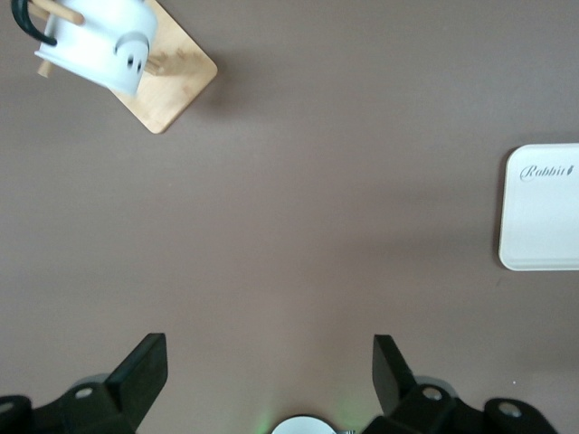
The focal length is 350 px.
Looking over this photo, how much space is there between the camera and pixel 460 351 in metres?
0.668

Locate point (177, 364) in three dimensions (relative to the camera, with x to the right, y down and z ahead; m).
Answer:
(-0.230, 0.289, 0.699)

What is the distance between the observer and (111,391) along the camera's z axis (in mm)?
113

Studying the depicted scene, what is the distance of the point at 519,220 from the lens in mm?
612

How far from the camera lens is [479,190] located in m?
0.610

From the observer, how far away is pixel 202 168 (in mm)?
624

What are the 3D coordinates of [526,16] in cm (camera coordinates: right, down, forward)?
(37.3, -32.6, 55.6)

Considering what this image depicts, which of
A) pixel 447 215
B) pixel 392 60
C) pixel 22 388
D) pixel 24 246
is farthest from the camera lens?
pixel 22 388

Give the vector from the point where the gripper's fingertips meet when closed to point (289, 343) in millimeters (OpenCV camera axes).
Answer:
(5, 175, 515)

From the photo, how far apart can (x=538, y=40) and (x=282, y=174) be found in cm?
46.8

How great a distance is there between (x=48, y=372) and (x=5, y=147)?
0.454 meters

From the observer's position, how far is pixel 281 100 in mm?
596

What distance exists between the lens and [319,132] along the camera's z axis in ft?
1.978

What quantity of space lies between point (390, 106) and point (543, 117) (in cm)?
25.7

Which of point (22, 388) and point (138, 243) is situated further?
point (22, 388)

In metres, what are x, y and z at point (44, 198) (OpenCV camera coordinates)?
(-0.460, -0.042, 0.646)

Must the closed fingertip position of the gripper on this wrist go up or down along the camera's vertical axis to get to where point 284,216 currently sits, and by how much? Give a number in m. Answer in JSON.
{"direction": "up", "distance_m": 0.070}

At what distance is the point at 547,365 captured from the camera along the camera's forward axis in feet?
2.185

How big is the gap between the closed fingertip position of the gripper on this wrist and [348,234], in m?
0.485

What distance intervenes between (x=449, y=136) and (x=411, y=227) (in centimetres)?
16.9

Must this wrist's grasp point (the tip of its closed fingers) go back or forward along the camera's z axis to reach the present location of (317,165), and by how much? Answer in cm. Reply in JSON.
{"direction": "forward", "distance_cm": 44.9}

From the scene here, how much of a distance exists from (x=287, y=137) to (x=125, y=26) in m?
0.325

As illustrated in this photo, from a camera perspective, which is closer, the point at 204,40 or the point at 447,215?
the point at 204,40

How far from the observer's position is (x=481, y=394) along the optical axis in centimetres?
68.4

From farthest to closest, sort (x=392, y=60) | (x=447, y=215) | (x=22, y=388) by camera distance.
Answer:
1. (x=22, y=388)
2. (x=447, y=215)
3. (x=392, y=60)

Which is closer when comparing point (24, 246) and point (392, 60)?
point (392, 60)

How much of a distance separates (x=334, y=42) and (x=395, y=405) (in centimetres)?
58.5
